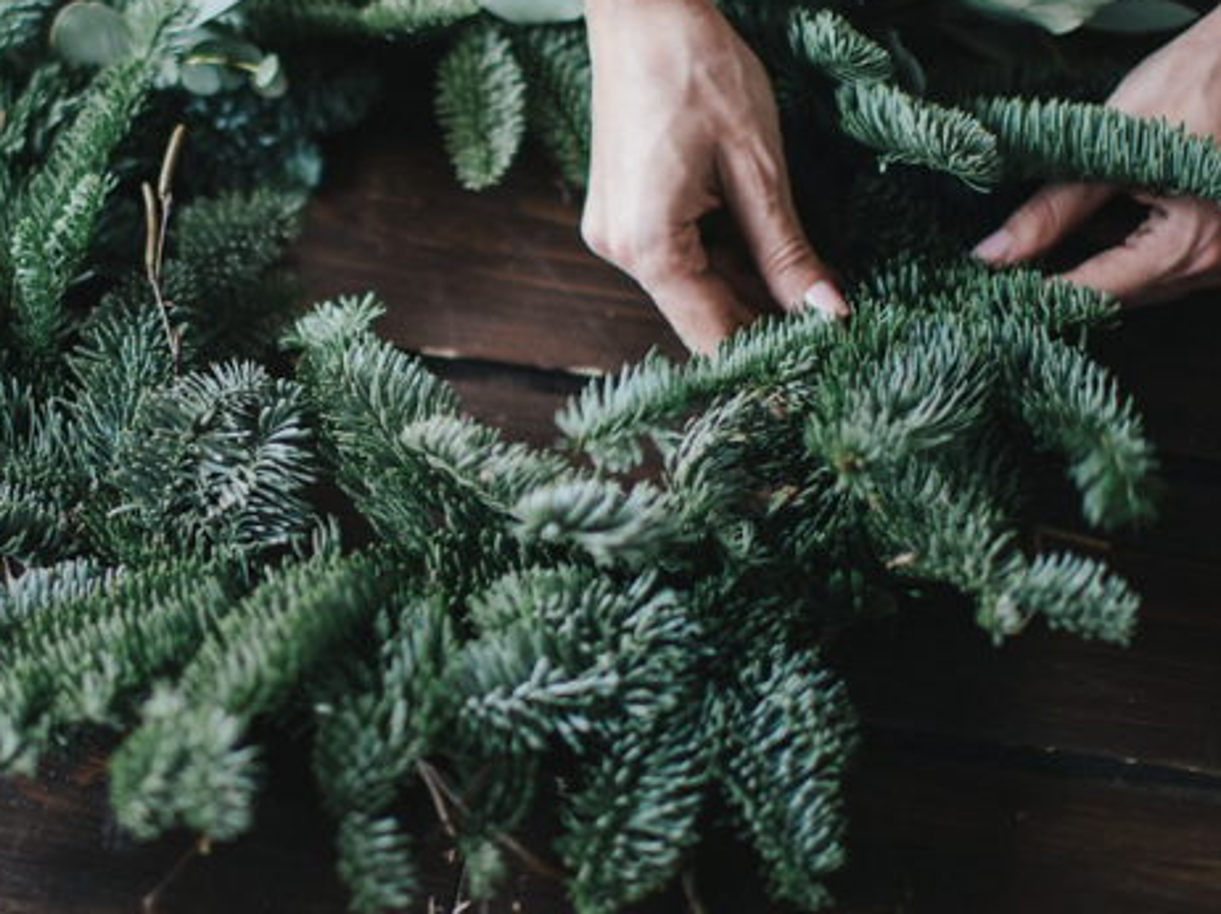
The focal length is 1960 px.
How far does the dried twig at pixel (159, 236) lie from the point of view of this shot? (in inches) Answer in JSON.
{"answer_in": 30.6}
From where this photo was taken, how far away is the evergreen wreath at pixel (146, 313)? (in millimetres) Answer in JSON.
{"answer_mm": 773}
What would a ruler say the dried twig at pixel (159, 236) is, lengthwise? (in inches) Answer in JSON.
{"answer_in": 3.9}
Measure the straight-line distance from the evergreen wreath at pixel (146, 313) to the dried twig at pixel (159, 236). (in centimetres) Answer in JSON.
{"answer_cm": 3.1}
